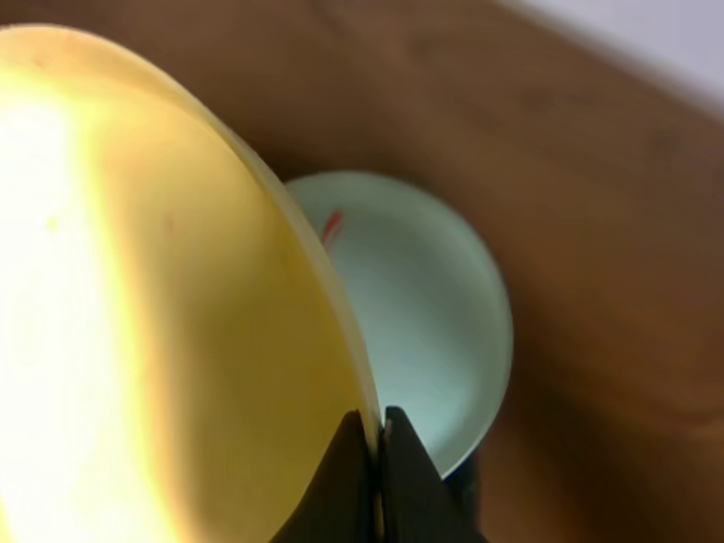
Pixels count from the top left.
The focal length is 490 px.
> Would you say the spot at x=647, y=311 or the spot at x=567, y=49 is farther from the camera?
The spot at x=567, y=49.
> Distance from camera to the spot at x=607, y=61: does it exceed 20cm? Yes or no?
Yes.
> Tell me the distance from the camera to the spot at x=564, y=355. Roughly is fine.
About 36cm.
